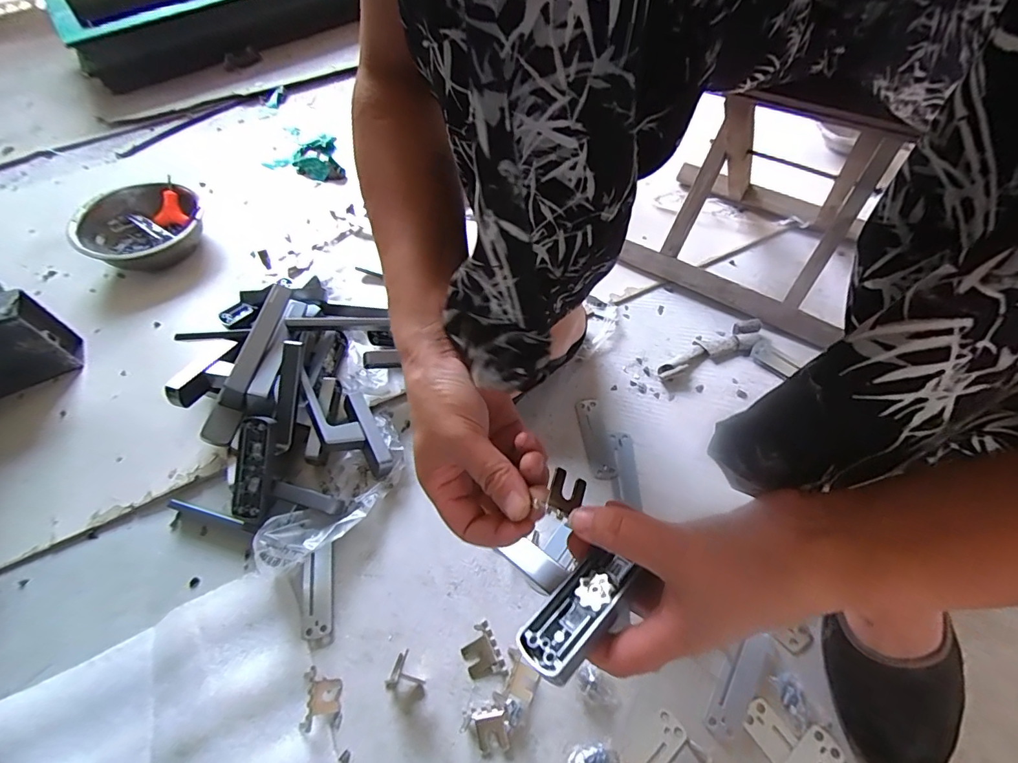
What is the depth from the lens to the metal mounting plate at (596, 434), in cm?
51.5
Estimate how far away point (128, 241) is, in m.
0.69
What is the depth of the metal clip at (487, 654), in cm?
40.4
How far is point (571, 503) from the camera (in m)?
0.26
